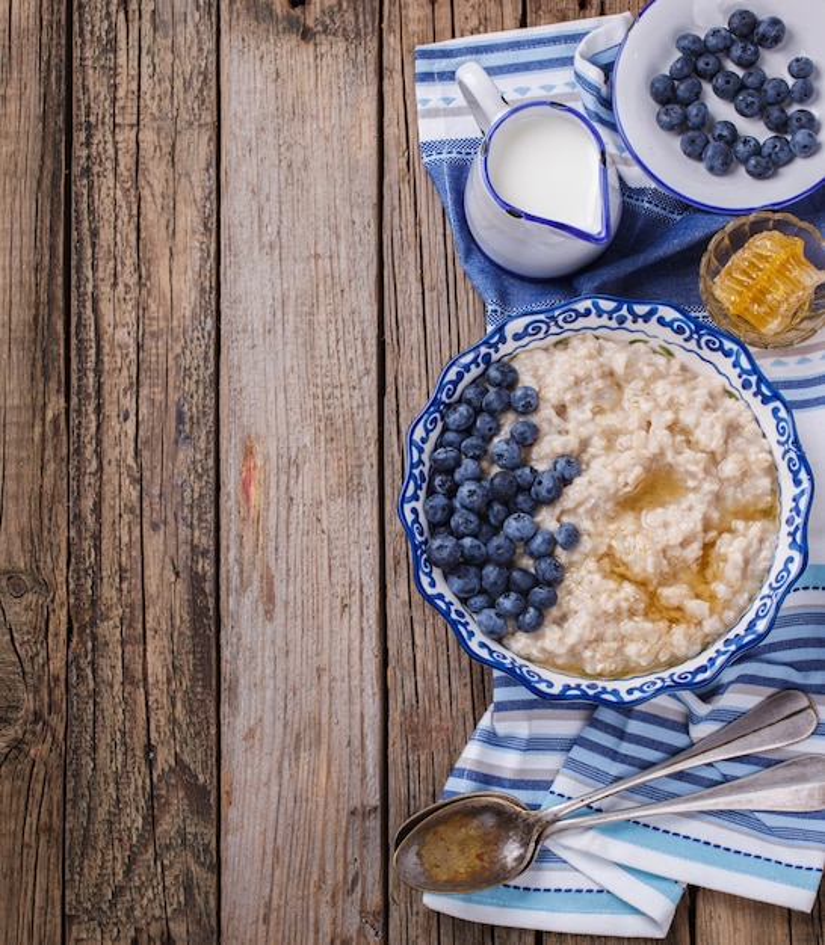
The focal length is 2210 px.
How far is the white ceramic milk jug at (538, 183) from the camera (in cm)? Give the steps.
Edge pixels: (462, 65), (584, 267)
True size ≈ 12.6 cm
Apparent size = √((584 − 462)² + (267 − 65)²) = 236 px
Distance = focal length × true size ÷ apparent size = 2210 × 12.6 ÷ 236 = 118.0 cm
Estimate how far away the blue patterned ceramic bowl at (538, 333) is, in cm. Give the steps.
Edge pixels: (399, 501), (812, 501)
True size ≈ 21.5 cm
Apparent size = 812 − 399 = 413 px
Distance = focal length × true size ÷ apparent size = 2210 × 21.5 ÷ 413 = 115.0 cm
